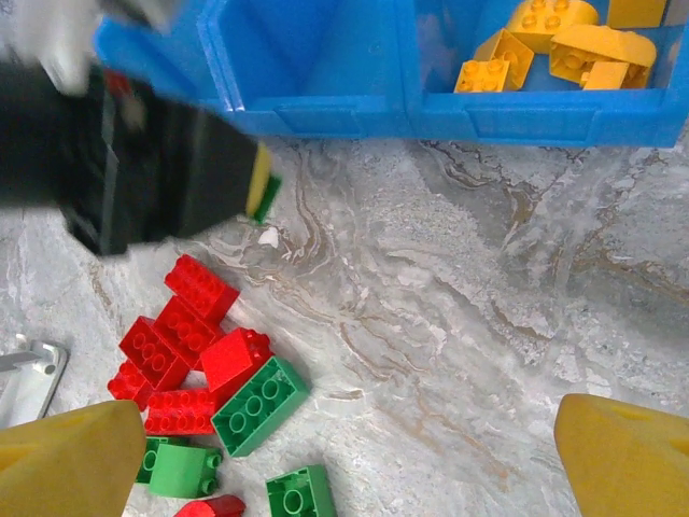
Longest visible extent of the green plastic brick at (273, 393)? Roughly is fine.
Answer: 7 centimetres
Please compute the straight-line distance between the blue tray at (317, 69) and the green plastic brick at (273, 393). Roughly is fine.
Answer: 30 centimetres
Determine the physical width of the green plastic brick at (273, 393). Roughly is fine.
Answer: 4 centimetres
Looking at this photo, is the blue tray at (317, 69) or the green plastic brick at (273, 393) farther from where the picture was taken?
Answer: The blue tray
